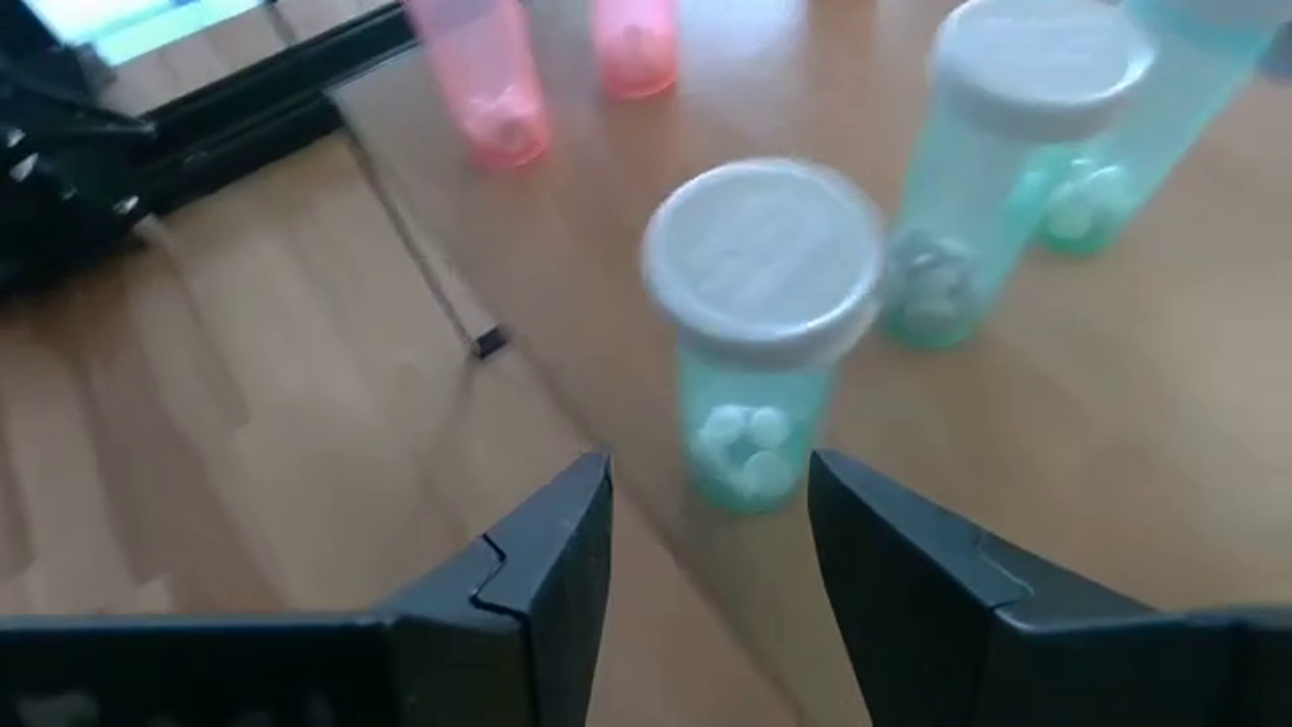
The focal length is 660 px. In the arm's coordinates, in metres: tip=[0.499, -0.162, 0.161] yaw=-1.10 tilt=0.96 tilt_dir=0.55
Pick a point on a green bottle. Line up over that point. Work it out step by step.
Green bottle: pixel (762, 332)
Spot straight below the gripper: (722, 474)
Offset right in the image ≈ 0.005 m
Offset up in the image ≈ 0.002 m
Image right, in the arm's axes = (cos(yaw), sin(yaw)) = (cos(-1.10), sin(-1.10)) = (0.454, -0.891)
Image up, in the arm's axes = (-sin(yaw), cos(yaw)) = (0.891, 0.454)
Move = offset right * image right + offset up * image up = 0.005 * (0.454, -0.891) + 0.002 * (0.891, 0.454) = (0.004, -0.004) m
Target = tip + move = (0.499, -0.162) + (0.004, -0.004) = (0.503, -0.166) m
Distance to move = sqrt(0.004^2 + (-0.004)^2) = 0.006 m
Lined up before the move (within 0.02 m)? 0.006 < 0.02, so yes
